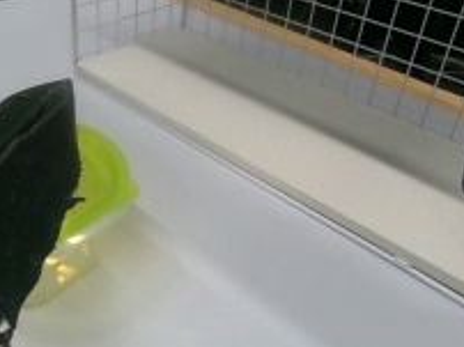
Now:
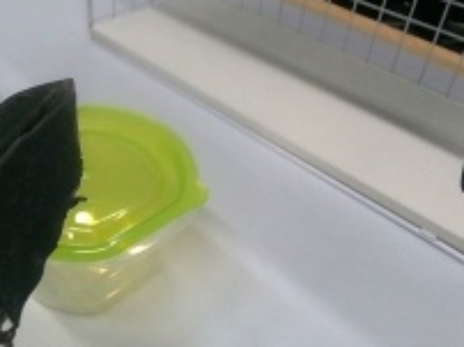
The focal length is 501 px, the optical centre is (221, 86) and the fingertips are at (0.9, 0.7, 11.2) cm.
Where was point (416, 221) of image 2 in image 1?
[391, 250]
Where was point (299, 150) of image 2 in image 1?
[276, 181]
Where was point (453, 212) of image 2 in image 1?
[428, 241]
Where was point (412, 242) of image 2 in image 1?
[385, 269]
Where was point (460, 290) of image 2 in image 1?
[434, 317]
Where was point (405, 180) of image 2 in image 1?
[381, 210]
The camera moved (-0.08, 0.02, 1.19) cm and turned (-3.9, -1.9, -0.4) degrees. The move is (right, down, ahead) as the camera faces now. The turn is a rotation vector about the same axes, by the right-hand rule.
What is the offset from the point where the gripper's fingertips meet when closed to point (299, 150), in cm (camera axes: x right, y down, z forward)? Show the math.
In image 1: (276, 181)
Lens distortion: small
With the camera's turn undone = (276, 181) rotated by (3.9, 1.9, 0.4) degrees = (292, 147)
Disparity in x = 292 - 299 = -7 px, too small to triangulate
Estimated depth ≈ 35.4 cm
Right of the camera = (x - centre x) × depth / focal length = (299 - 221) × 35.4 / 501 = 5.5 cm
Down from the camera = (y - centre y) × depth / focal length = (150 - 86) × 35.4 / 501 = 4.5 cm
From the fingertips = (right, down, depth) - fingertips = (5.5, 4.5, 35.4) - (0.9, 0.7, 11.2) = (4.6, 3.8, 24.2) cm
Between the fingers? no
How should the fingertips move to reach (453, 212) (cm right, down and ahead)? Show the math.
In image 1: (428, 241)
Lens distortion: small
With the camera's turn undone = (428, 241) rotated by (3.9, 1.9, 0.4) degrees = (443, 208)
Disparity in x = 443 - 453 = -10 px
Pixels from centre = 443 - 221 = 222 px
Depth = (focal length × move right - pixels from centre × move ahead) / disparity = (501 × (-0.08) - 222 × 1.19) / (-10) = (-40.08 - 264.18) / (-10) = -304.26 / (-10) = 30.4 cm
Right of the camera = (x - centre x) × depth / focal length = (453 - 221) × 30.4 / 501 = 14.1 cm
Down from the camera = (y - centre y) × depth / focal length = (212 - 86) × 30.4 / 501 = 7.6 cm
From the fingertips = (right, down, depth) - fingertips = (14.1, 7.6, 30.4) - (0.9, 0.7, 11.2) = (13.2, 6.9, 19.2) cm
Between the fingers? no
